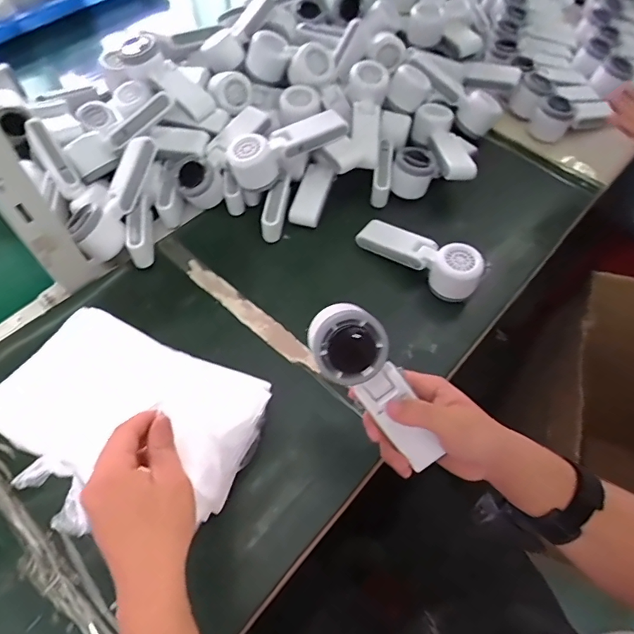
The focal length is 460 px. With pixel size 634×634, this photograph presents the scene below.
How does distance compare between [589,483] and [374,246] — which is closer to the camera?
[589,483]

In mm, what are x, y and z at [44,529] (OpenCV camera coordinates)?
(-260, 202, 436)

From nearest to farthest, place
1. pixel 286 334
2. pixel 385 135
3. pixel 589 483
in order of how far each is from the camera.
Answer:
pixel 589 483 → pixel 286 334 → pixel 385 135

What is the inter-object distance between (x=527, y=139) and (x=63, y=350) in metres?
0.76

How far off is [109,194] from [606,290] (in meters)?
0.85

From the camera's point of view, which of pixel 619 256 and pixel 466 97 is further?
pixel 619 256

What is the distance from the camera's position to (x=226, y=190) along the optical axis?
2.047ft

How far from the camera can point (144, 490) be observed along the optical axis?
31.8 centimetres

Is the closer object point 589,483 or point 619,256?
point 589,483

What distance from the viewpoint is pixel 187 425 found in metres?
0.45

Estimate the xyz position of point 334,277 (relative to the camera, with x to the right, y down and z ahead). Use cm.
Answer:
(2.4, -5.5, 64.7)

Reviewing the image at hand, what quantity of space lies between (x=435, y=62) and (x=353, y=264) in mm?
369

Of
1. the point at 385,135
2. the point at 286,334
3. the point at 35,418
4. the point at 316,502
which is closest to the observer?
the point at 35,418

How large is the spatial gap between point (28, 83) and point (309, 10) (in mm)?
649

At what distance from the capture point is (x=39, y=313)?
0.57 m

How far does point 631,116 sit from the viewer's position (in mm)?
606

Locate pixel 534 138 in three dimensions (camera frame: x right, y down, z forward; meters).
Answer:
(0.364, -0.299, 0.767)

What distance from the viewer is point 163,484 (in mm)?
328

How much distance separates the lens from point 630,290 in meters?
0.83

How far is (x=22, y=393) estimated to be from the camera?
44.5 centimetres

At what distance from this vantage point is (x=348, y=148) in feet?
2.13

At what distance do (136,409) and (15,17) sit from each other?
2.967 feet

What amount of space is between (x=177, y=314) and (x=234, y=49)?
44.5 centimetres
